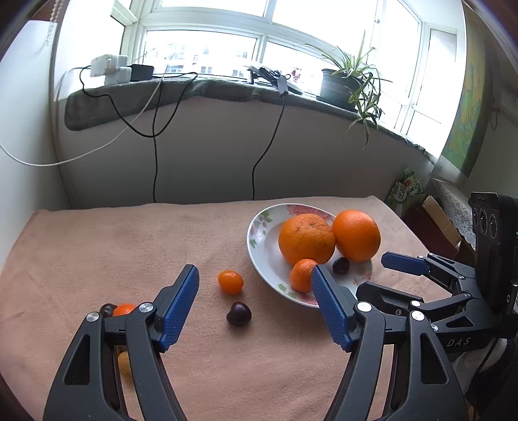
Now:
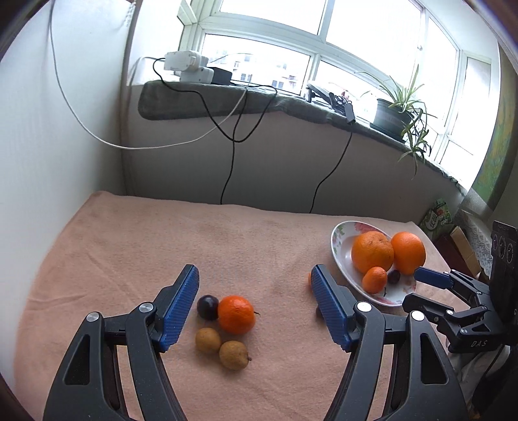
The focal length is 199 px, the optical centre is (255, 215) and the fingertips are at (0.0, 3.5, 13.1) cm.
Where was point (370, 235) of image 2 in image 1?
[299, 220]
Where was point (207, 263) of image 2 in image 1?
[115, 269]
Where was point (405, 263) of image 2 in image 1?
[351, 249]
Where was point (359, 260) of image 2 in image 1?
[286, 252]
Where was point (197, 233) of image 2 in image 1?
[110, 240]
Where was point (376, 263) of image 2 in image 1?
[305, 254]
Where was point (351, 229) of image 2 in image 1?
[283, 213]
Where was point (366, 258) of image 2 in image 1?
[293, 249]
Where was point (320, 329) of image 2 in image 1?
[234, 338]
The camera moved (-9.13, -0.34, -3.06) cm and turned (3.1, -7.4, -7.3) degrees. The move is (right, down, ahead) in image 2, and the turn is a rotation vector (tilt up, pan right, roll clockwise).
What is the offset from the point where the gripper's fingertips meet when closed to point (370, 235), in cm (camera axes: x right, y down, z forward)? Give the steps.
Same point in image 1: (299, 220)
Lens distortion: too large to triangulate
Depth ~ 26.1 cm
Right of the camera ~ 17.3 cm
Down from the camera ~ 3.0 cm
Offset = (right, down, depth) - fingertips = (17.3, 3.0, 26.1) - (0.0, 3.5, 13.1) = (17.3, -0.5, 13.0) cm
Between the fingers? no
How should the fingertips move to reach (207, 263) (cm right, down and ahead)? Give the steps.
Same point in image 1: (115, 269)
Lens distortion: too large to triangulate
Depth ~ 24.1 cm
Right of the camera ~ -6.0 cm
Down from the camera ~ 6.0 cm
Offset = (right, down, depth) - fingertips = (-6.0, 6.0, 24.1) - (0.0, 3.5, 13.1) = (-6.0, 2.5, 11.0) cm
Between the fingers? no
